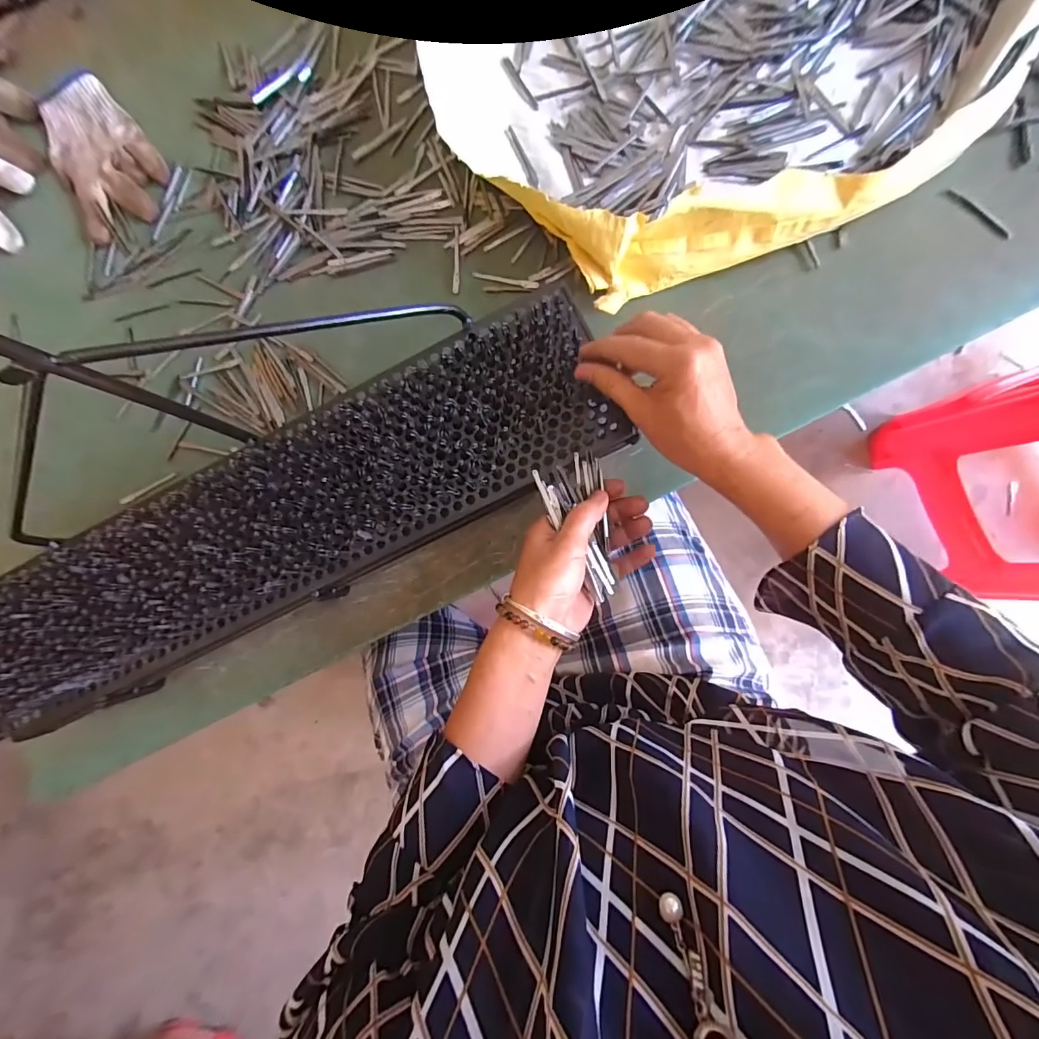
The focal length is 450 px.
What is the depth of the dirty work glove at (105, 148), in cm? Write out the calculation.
Edge pixels: (76, 74), (151, 222)
True size ≈ 18.2 cm
Apparent size = √((151 − 76)² + (222 − 74)²) = 166 px
Distance from the camera = focal length × true size / apparent size = 450 × 18.2 / 166 = 49.3 cm
